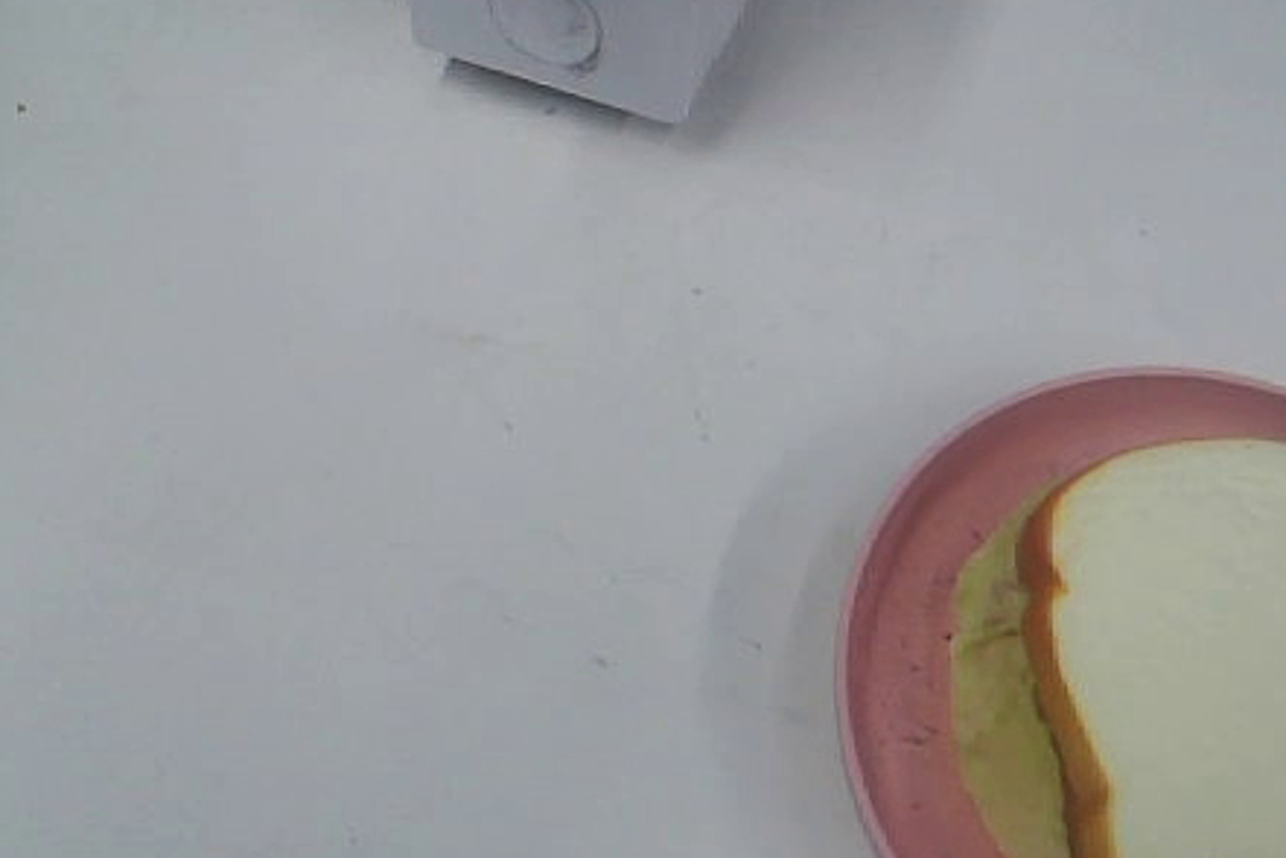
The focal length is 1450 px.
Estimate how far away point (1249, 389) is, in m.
0.43
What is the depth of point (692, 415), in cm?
44.6
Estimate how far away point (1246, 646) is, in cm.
37.4
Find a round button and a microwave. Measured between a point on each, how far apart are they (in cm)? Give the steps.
Round button: at (543, 16), depth ≈ 44.3 cm
Microwave: at (628, 33), depth ≈ 44.0 cm
Gap in the image plane ≈ 2.7 cm
Depth gap = 44.3 - 44.0 = 0.3 cm
Total distance = √(gap in the image plane² + depth gap²) = √(2.7² + 0.3²) = 2.7 cm
